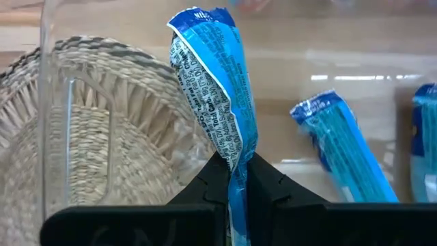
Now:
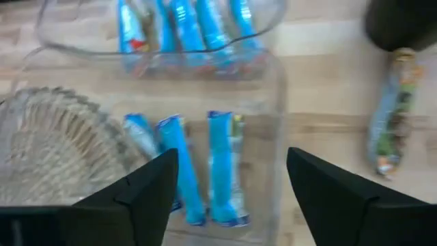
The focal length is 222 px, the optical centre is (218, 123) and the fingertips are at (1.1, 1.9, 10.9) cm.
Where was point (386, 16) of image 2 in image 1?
out of view
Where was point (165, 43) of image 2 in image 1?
out of view
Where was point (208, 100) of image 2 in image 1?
[401, 59]
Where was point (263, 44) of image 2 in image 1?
out of view
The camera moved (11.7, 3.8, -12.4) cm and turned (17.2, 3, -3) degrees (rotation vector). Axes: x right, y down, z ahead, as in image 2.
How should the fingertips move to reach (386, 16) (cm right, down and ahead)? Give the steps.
Match in image 1: out of view, so can't triangulate
Depth ≈ 21.4 cm
Right of the camera ≈ 16.4 cm
Down from the camera ≈ -10.5 cm
Offset = (right, down, depth) - fingertips = (16.4, -10.5, 21.4) - (1.1, 1.9, 10.9) = (15.3, -12.4, 10.5) cm
Between the fingers? no
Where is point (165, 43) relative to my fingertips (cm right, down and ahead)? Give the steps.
Match in image 1: out of view, so can't triangulate
Depth ≈ 28.3 cm
Right of the camera = (x - centre x) · depth / focal length = (165 - 218) · 28.3 / 222 = -6.8 cm
Down from the camera = (y - centre y) · depth / focal length = (43 - 123) · 28.3 / 222 = -10.2 cm
Offset = (right, down, depth) - fingertips = (-6.8, -10.2, 28.3) - (1.1, 1.9, 10.9) = (-7.9, -12.1, 17.4) cm
Between the fingers? no
